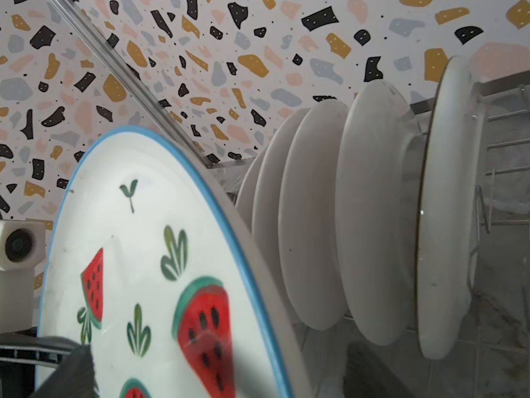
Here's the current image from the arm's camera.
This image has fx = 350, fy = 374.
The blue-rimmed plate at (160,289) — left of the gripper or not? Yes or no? yes
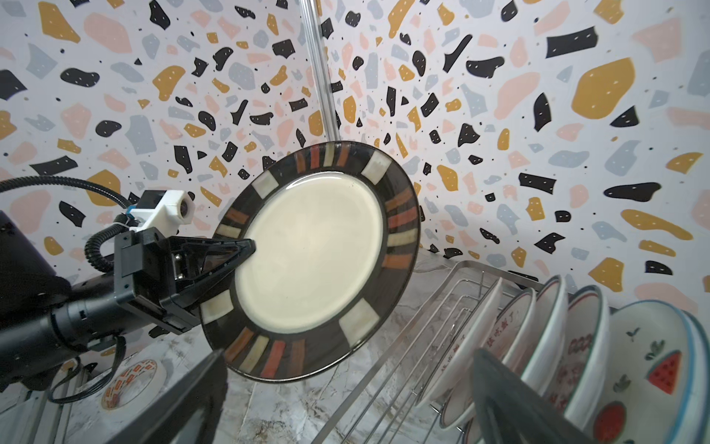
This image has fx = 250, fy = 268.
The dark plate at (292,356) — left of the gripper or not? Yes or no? yes
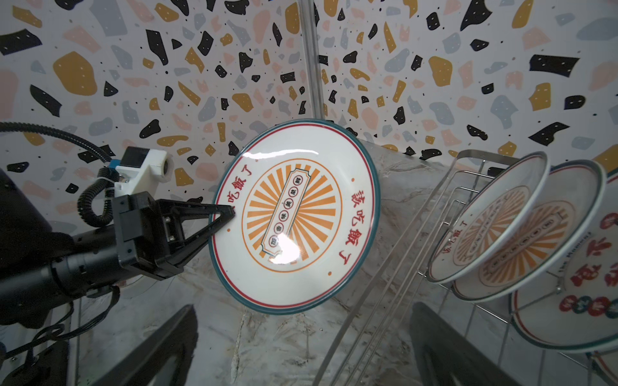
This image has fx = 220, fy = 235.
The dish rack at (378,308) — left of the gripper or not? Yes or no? no
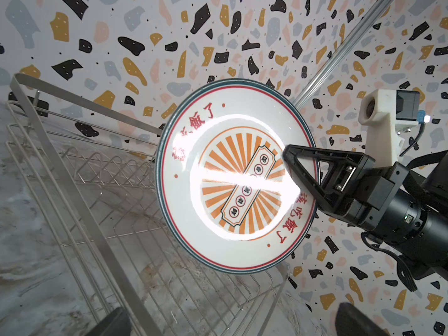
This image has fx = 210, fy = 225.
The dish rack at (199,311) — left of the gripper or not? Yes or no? yes
